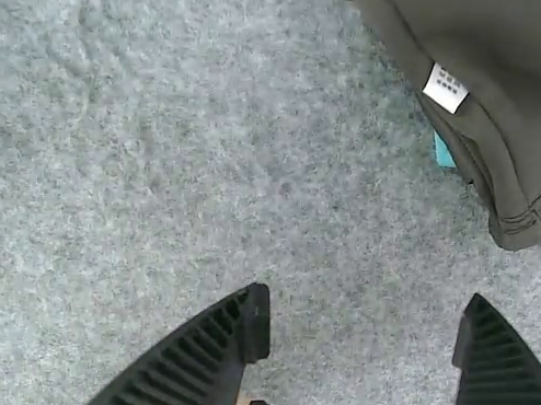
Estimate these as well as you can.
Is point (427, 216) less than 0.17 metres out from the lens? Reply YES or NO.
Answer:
NO
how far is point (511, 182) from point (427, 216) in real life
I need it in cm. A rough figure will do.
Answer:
Just about 6 centimetres.
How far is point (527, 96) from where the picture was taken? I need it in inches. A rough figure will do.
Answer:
Its depth is about 7 inches.
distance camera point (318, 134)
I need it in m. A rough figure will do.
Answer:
About 0.23 metres.
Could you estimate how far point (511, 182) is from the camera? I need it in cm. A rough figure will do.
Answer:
The camera is 17 centimetres from point (511, 182).
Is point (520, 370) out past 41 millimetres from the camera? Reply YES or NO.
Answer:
YES
